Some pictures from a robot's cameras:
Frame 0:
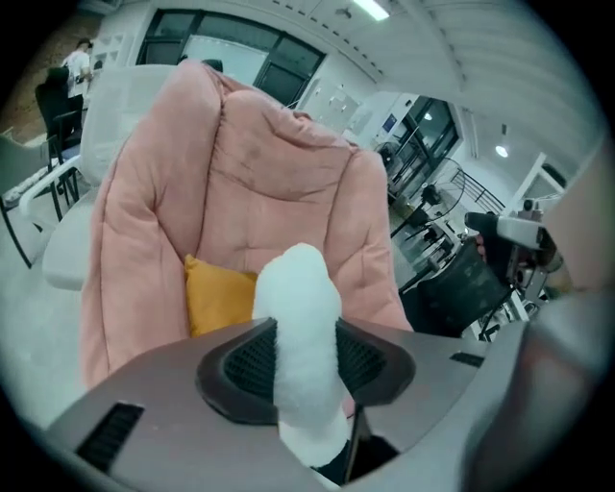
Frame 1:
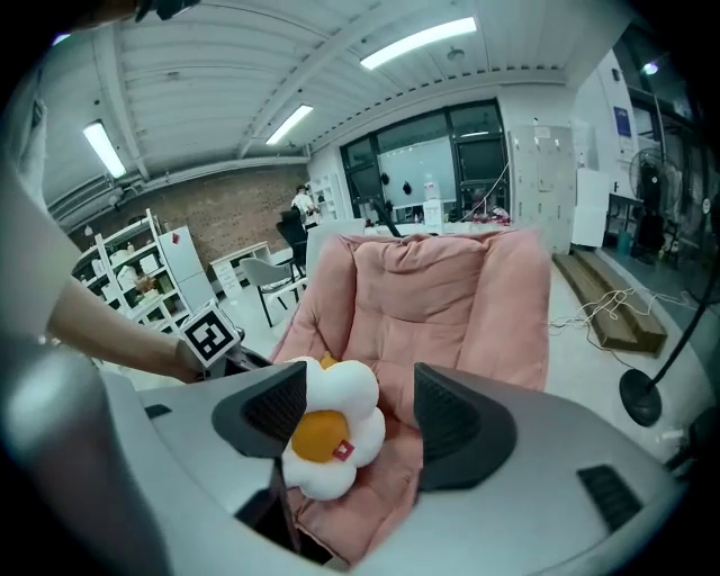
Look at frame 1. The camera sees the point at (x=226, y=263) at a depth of 2543 mm.
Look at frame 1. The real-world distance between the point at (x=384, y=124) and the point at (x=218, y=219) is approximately 3760 mm.
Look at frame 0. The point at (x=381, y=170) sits 355 mm from the camera.
